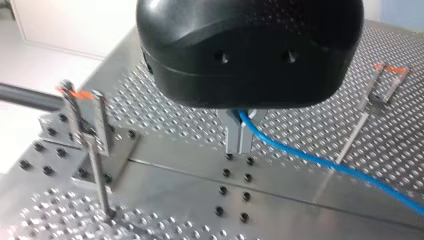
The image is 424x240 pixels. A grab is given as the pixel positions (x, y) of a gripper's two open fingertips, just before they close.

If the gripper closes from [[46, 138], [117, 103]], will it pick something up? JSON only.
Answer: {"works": true}

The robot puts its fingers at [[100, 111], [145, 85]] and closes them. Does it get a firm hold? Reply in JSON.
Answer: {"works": false, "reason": "finger_hits_object"}

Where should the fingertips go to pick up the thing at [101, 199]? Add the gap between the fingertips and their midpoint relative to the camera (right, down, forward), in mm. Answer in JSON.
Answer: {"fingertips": [[37, 106], [135, 131]], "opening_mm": 83, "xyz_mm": [-104, -9, 244]}

